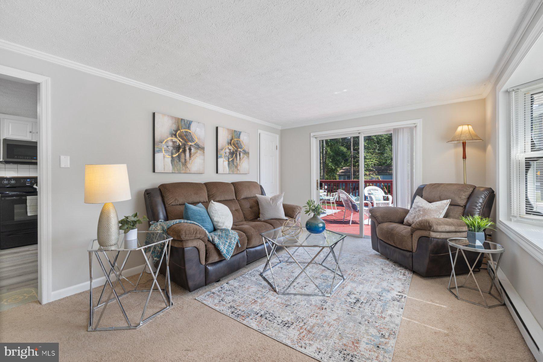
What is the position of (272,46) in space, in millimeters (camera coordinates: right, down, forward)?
(7, -1186, 2094)

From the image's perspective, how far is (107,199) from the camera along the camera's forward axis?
6.09ft

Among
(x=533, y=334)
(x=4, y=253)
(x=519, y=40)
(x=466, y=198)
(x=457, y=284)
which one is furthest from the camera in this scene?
(x=4, y=253)

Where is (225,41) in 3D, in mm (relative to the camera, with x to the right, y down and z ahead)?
(-391, -1184, 2018)

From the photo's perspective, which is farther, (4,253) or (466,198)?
(4,253)

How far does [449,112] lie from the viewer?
11.7ft

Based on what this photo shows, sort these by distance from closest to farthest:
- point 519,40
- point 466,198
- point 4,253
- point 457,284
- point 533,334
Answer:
point 533,334 < point 519,40 < point 457,284 < point 466,198 < point 4,253

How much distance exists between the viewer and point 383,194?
4.99m

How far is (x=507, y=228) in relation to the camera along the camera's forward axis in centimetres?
235

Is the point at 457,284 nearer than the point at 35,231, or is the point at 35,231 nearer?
the point at 457,284

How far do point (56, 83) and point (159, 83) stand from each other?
969 mm

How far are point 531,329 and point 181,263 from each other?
266 centimetres

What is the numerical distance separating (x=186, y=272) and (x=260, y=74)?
2203 mm

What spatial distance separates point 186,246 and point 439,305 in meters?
2.29

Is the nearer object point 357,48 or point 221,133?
point 357,48

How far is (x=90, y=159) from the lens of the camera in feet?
8.13

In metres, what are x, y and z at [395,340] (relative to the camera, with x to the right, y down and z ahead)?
(0.84, 1.09, 1.62)

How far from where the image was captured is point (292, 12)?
5.42ft

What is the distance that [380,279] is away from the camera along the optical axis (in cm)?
258

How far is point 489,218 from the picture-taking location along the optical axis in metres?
2.65

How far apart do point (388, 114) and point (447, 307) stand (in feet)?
10.1

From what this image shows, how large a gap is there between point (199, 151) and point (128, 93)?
1144 millimetres

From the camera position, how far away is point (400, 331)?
1.72 m
